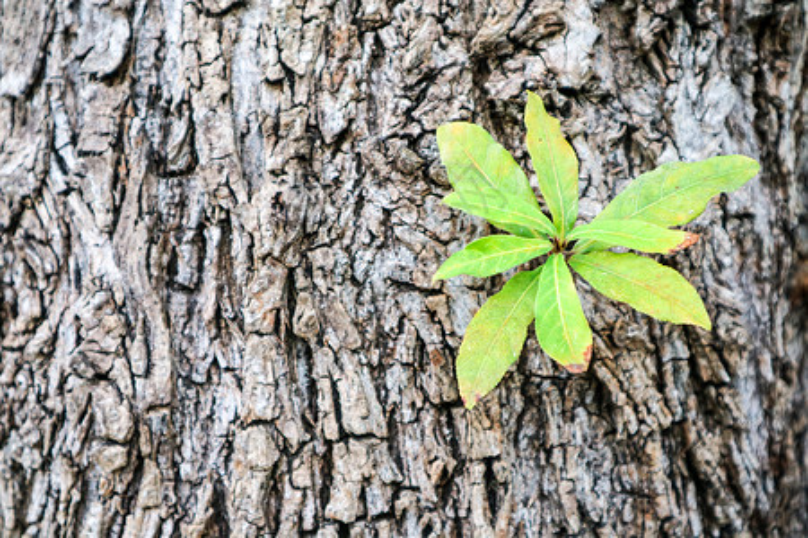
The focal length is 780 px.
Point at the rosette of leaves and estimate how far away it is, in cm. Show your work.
Position in the image: (568, 242)
Endpoints: (435, 278), (755, 174)
Apparent size = √((755 - 435)² + (278 - 174)²) = 336 px
Actual size ≈ 15.0 cm
Distance from the camera = focal length · actual size / apparent size = 780 · 15.0 / 336 = 34.8 cm
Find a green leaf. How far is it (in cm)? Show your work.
Position in the image: (679, 190)
Endpoints: (595, 219), (758, 165)
Apparent size = √((758 - 595)² + (219 - 165)²) = 172 px
Actual size ≈ 7.7 cm
Distance from the camera = focal length · actual size / apparent size = 780 · 7.7 / 172 = 34.9 cm
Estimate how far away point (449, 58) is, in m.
0.38
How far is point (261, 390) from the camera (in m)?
0.38
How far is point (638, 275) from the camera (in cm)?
34.0
